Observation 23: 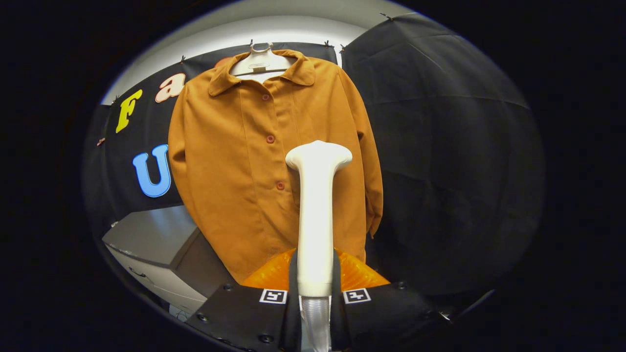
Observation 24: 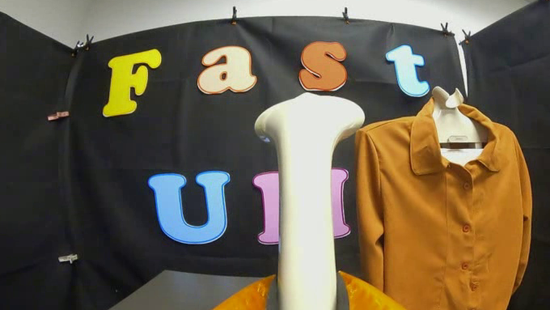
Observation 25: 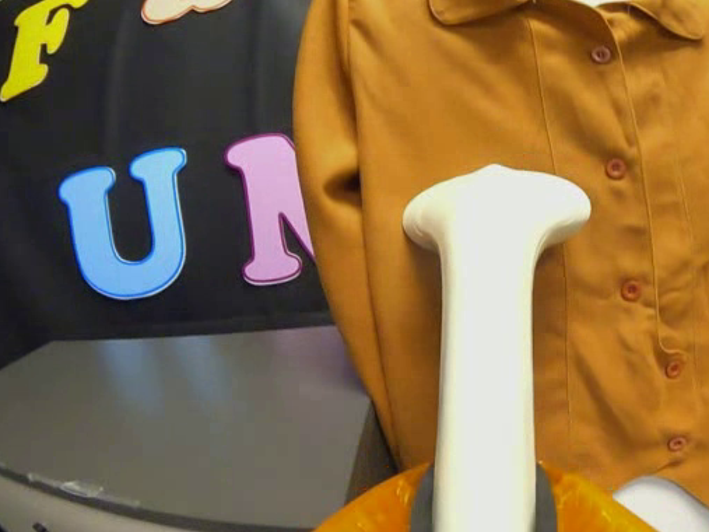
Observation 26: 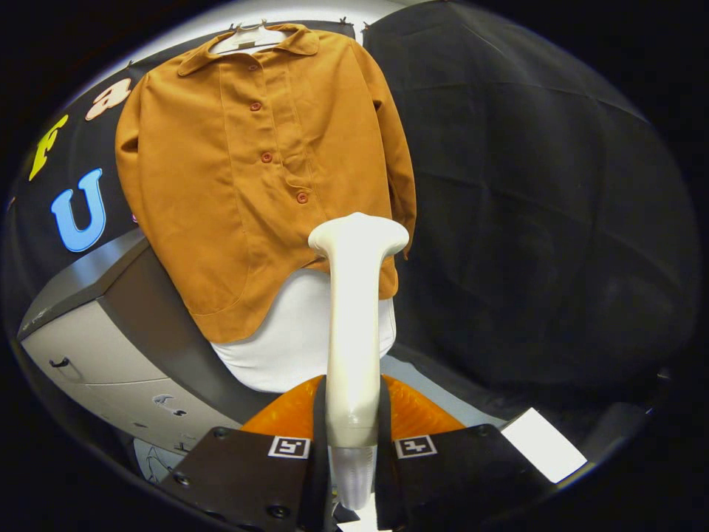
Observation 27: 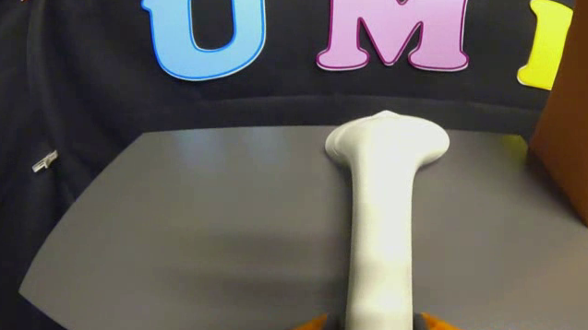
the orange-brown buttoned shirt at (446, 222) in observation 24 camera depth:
40.8 cm
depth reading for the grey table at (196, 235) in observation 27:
23.5 cm
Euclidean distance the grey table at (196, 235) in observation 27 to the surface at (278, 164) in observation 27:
11.7 cm
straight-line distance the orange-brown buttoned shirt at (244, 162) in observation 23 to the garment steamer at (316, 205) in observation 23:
19.9 cm
